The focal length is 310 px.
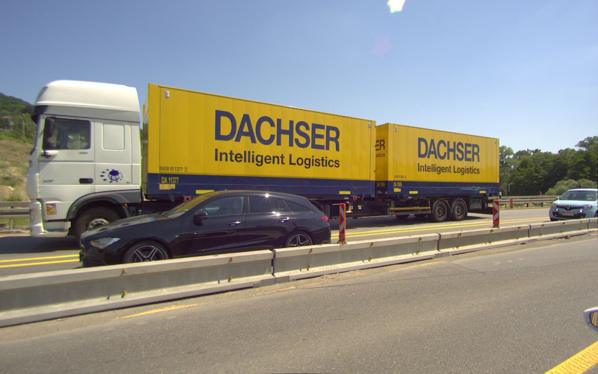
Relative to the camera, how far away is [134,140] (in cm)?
766

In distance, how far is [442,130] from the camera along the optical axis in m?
13.8

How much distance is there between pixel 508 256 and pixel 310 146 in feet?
20.3

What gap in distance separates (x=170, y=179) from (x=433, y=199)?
421 inches

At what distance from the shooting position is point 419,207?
13.2 metres

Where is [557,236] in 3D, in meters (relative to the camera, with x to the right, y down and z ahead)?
(7.91, 1.40, 9.46)

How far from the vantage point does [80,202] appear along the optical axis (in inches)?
282

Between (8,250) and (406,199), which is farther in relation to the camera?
(406,199)

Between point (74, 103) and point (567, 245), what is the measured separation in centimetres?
1270

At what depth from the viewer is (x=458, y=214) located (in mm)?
14426

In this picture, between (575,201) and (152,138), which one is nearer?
(152,138)

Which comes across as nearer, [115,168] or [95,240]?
[115,168]

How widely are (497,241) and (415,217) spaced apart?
695 cm

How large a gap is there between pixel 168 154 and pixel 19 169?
20.9 m

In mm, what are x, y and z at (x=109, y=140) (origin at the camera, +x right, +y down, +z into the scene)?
(-4788, -1164, 7638)

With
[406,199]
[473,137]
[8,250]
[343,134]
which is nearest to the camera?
[8,250]

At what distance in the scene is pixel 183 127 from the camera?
819 cm

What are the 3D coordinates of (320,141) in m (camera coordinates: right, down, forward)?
(0.67, -1.55, 10.47)

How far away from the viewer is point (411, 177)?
503 inches

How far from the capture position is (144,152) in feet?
25.5

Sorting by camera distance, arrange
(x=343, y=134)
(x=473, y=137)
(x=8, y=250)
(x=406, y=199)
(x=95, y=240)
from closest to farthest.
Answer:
(x=8, y=250), (x=95, y=240), (x=343, y=134), (x=406, y=199), (x=473, y=137)

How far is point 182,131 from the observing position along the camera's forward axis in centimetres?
821

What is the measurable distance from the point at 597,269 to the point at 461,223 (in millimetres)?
7190
